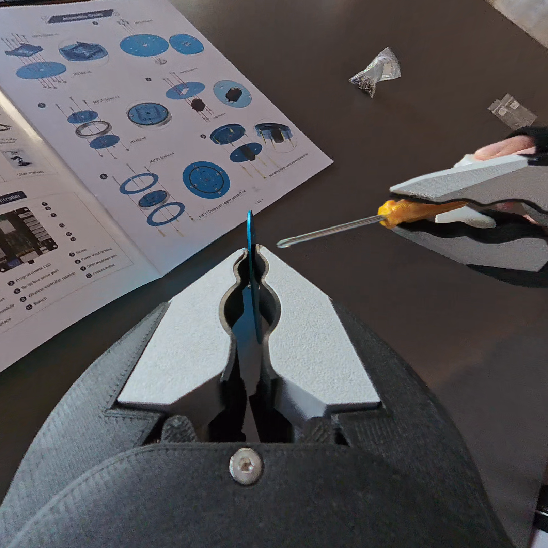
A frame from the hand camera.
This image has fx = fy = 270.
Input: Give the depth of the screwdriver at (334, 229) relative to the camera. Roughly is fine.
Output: 0.21 metres
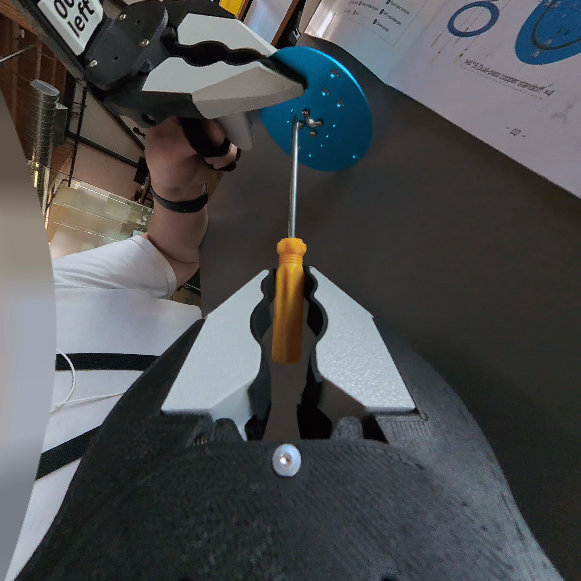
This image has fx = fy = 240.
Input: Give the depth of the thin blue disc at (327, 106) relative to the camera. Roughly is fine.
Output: 0.14 metres
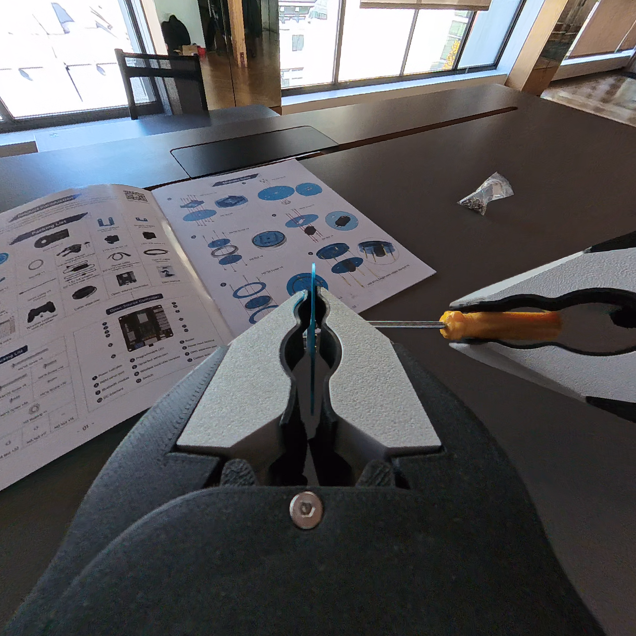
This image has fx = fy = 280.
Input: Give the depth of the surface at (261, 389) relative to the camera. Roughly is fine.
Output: 0.08 metres
